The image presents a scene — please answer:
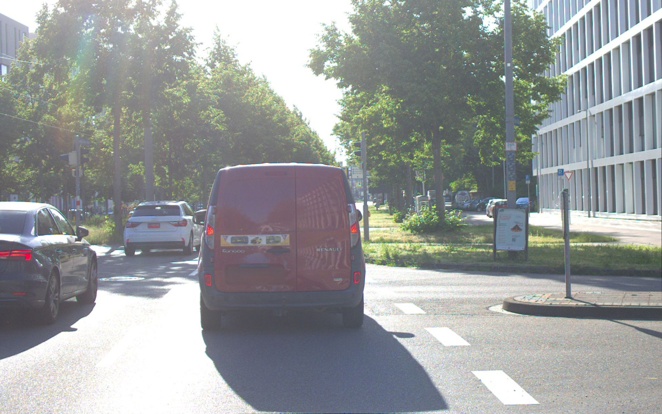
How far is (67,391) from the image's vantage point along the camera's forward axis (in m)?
9.00

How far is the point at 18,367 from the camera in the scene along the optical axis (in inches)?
399

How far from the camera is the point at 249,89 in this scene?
59.9 m

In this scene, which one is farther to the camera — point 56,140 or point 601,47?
point 601,47

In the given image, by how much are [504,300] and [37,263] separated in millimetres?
6310

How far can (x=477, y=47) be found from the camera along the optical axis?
36958 millimetres

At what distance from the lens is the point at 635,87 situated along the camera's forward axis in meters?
67.6

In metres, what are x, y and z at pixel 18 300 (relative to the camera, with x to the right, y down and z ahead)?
(-3.20, 1.00, 12.17)

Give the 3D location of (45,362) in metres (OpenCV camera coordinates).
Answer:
(-2.47, 1.39, 10.31)

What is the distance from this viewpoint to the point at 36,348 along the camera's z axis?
448 inches

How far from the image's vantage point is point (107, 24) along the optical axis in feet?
129

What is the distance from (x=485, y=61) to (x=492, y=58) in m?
0.28

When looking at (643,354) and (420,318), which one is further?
(420,318)

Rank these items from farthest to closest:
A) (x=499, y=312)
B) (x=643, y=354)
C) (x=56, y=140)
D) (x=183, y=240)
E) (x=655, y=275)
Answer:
(x=56, y=140) > (x=183, y=240) > (x=655, y=275) > (x=499, y=312) > (x=643, y=354)

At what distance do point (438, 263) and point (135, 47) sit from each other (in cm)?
1876

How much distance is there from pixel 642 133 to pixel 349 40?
3107cm

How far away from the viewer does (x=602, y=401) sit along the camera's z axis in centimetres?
831

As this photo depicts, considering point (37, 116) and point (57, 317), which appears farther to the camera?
point (37, 116)

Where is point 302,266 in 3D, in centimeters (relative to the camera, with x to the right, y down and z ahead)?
(-26, 62, 1168)

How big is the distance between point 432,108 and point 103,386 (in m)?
28.6

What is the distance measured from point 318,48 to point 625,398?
33.1 meters

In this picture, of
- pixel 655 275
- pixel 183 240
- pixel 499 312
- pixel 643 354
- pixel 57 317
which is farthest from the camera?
pixel 183 240

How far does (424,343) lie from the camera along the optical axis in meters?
11.6
